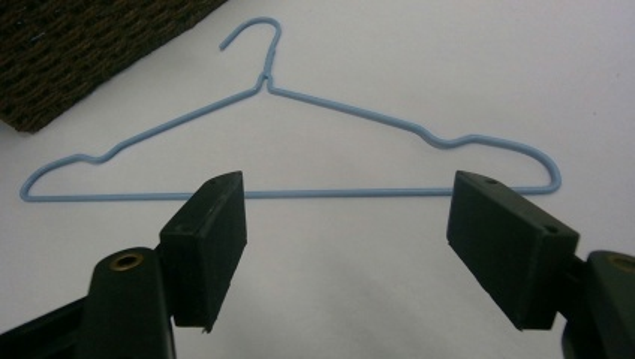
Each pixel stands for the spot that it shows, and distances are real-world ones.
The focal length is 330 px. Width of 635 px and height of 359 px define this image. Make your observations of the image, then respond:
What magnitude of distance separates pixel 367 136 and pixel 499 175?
0.089 metres

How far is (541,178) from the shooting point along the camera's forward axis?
19.7 centimetres

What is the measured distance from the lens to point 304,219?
213 mm

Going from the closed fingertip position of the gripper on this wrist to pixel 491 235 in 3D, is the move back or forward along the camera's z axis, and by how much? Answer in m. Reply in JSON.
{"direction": "back", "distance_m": 0.030}

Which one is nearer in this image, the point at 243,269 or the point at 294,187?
the point at 243,269

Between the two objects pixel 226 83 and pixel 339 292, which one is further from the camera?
pixel 226 83

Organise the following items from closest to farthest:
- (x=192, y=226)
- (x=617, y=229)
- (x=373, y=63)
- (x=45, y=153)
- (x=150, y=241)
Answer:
1. (x=192, y=226)
2. (x=617, y=229)
3. (x=150, y=241)
4. (x=373, y=63)
5. (x=45, y=153)

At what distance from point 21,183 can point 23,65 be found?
0.328 ft

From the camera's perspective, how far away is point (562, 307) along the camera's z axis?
0.069 meters

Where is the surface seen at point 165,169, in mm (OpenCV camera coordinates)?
(-119, -7, 255)

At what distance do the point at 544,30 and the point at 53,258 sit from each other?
1.339 ft

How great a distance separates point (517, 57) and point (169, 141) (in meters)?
0.281

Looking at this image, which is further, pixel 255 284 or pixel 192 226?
pixel 255 284

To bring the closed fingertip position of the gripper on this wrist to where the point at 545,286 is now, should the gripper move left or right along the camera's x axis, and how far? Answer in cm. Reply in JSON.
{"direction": "right", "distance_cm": 4.1}

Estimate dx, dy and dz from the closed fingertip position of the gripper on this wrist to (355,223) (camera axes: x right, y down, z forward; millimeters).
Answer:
(16, 21, 93)

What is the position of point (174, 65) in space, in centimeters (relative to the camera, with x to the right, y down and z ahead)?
(-13.8, -11.1, 31.5)

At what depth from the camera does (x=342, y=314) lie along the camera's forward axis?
7.13 inches

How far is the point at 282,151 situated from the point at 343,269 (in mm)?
98

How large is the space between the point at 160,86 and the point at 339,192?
207mm

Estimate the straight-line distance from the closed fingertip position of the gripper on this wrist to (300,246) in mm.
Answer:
101

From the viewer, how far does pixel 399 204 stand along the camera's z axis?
206mm

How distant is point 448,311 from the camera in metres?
0.172

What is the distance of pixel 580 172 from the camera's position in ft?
0.637

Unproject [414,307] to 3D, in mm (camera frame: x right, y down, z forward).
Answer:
(53, 70, 176)

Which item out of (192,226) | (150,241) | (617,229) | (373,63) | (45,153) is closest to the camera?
(192,226)

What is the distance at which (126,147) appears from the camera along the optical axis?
274mm

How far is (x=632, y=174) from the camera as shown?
7.42 inches
